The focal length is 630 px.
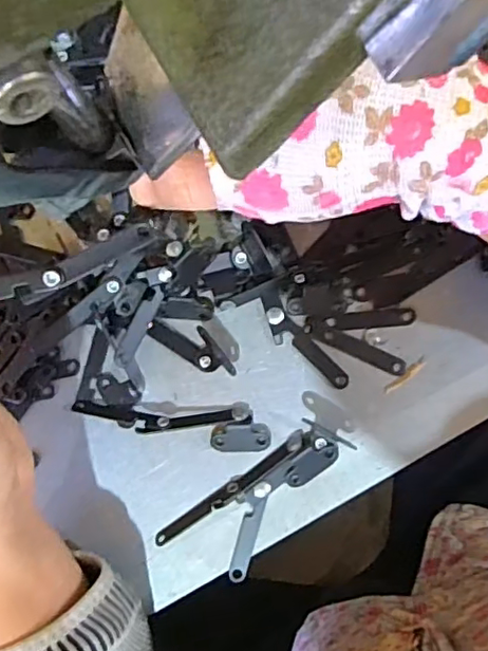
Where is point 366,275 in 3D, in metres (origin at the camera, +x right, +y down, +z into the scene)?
(0.060, -0.024, 0.308)

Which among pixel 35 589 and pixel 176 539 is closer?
pixel 35 589

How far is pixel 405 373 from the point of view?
30.3cm

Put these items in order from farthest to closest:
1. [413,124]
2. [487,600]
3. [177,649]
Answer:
[177,649] → [487,600] → [413,124]

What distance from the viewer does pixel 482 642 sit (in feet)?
0.906

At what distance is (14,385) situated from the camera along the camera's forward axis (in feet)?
1.034

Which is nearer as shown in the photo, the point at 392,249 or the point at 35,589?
the point at 35,589

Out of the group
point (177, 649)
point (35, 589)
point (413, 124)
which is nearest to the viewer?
point (413, 124)

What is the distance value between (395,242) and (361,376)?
6.7 cm

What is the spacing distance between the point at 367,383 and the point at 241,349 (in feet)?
0.211

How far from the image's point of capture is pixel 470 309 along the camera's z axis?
1.008ft

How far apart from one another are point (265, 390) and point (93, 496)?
4.07 inches

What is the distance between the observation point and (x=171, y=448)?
0.312 metres

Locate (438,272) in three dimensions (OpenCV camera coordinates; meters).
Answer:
(0.096, -0.026, 0.309)

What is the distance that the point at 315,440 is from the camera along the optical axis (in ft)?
0.985

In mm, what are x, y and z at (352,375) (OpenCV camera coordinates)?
(54, 25, 307)

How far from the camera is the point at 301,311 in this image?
309 mm

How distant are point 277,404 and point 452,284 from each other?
10.4cm

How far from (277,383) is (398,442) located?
0.067 meters

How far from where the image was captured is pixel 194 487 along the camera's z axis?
30.8 centimetres

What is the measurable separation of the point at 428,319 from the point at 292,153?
0.453 ft

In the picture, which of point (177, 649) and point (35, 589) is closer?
point (35, 589)

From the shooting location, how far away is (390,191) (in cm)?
20.8
